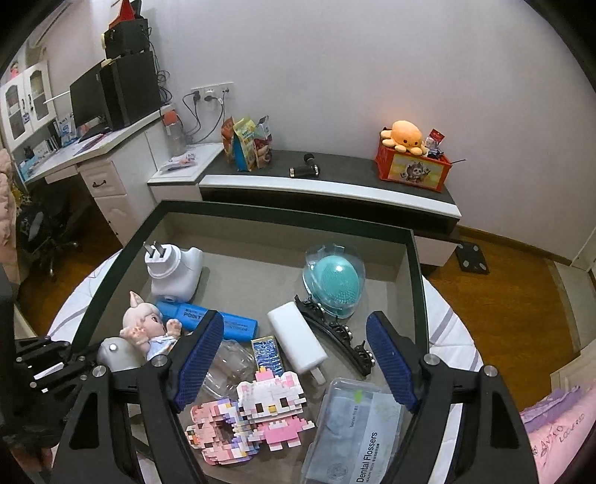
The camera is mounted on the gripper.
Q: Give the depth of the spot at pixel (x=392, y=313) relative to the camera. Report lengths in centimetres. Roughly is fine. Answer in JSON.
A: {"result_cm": 20}
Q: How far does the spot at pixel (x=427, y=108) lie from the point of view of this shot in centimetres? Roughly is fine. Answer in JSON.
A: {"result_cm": 79}
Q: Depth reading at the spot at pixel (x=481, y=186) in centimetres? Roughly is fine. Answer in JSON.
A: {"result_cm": 100}
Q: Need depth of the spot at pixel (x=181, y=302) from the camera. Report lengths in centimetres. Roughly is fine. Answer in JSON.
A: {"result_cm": 19}
